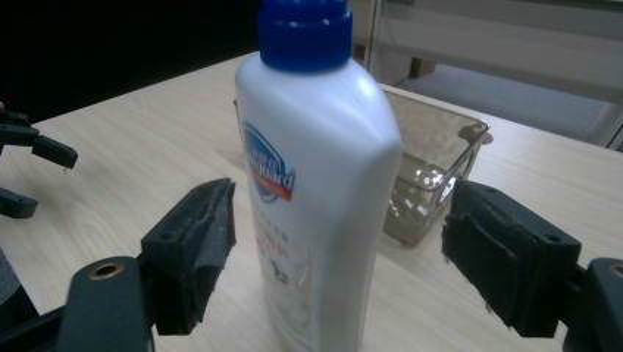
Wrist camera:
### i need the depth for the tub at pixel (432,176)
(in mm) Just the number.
273

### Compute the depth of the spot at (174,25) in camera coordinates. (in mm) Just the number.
1250

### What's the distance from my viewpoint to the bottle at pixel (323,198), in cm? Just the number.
12.4

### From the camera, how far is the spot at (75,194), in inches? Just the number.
14.8

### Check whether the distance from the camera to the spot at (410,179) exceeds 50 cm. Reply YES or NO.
NO

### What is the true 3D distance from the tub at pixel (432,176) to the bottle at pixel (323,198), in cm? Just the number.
18.0

